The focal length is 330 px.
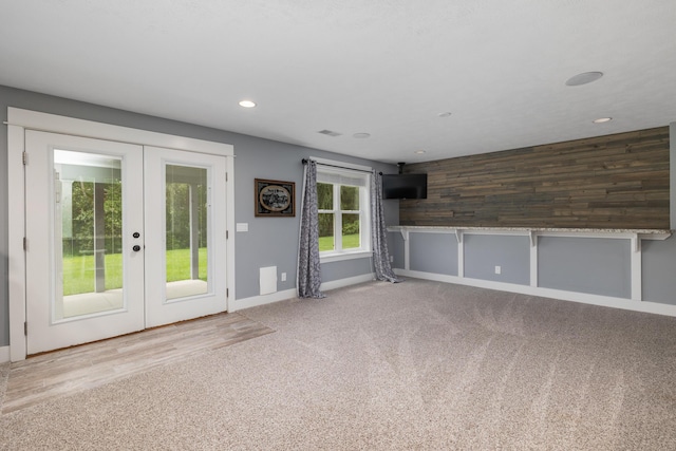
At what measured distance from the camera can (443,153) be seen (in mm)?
5758

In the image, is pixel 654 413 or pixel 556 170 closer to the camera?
pixel 654 413

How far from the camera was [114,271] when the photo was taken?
11.4 ft

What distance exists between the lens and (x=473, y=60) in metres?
2.40

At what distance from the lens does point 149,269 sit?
365 cm

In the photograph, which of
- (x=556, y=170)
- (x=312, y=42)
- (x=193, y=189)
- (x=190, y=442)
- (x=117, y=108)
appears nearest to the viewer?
(x=190, y=442)

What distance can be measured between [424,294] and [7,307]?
15.9ft

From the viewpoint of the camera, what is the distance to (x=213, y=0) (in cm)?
174

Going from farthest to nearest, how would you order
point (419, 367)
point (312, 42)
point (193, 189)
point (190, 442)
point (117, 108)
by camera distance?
1. point (193, 189)
2. point (117, 108)
3. point (419, 367)
4. point (312, 42)
5. point (190, 442)

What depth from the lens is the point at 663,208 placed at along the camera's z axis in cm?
414

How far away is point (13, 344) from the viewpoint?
2871 millimetres

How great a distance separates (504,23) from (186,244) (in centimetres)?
375

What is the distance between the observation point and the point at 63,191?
3172mm

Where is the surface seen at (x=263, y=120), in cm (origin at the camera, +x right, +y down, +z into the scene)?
(-86, -121, 382)

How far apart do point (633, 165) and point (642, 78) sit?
7.10 feet

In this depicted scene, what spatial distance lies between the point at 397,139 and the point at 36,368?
460 centimetres

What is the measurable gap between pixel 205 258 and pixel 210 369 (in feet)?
5.79

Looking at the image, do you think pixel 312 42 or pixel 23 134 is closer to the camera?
pixel 312 42

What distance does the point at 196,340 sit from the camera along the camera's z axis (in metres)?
3.32

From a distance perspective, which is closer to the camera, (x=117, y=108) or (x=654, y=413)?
(x=654, y=413)

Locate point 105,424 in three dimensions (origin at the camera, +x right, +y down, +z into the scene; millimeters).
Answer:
(-1388, 1184, 1974)

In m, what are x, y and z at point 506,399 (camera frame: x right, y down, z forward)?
(1.11, 1.15, 2.19)

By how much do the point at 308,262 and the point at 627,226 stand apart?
4.40 metres
